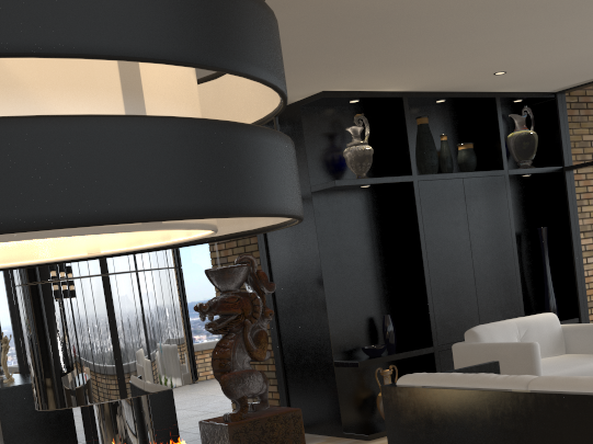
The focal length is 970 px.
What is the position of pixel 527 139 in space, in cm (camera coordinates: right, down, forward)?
(210, -75, 879)

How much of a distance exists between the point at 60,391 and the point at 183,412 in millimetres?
3552

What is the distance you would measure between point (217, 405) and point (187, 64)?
7.72m

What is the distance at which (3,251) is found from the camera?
78 cm

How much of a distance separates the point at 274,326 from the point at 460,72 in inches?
106

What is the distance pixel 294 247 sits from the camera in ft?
26.8

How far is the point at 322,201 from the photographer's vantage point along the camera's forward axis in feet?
26.0

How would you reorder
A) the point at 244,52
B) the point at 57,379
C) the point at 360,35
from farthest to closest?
the point at 360,35, the point at 57,379, the point at 244,52

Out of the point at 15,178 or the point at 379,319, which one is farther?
the point at 379,319

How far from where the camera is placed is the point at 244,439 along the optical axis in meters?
7.41

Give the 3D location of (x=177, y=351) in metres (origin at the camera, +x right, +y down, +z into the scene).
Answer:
(-0.60, 0.65, 4.87)

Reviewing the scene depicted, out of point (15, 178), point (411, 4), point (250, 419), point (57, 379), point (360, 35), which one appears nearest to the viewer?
point (15, 178)

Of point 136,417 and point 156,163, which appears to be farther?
point 136,417

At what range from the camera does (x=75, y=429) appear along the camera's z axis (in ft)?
28.3

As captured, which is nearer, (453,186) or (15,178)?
(15,178)

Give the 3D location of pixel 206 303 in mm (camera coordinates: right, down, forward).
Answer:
(-703, 641, 7683)

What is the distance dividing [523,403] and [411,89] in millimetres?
4348

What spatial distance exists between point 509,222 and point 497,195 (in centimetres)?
26

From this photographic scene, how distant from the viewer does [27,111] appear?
65 cm

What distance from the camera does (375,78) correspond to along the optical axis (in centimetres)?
736

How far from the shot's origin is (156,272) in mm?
4833

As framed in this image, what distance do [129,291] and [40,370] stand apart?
55 cm

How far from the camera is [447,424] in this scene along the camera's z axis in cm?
450
